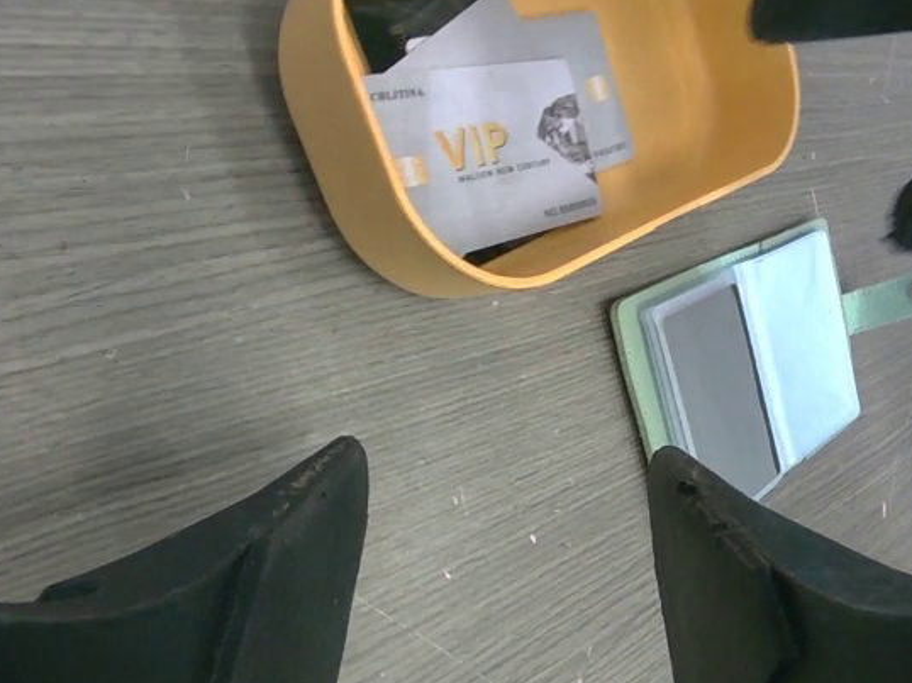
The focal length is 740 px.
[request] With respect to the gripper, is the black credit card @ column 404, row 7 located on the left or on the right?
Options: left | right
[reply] left
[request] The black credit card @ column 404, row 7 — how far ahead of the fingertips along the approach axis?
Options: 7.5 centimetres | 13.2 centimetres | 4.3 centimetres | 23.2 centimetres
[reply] 13.2 centimetres
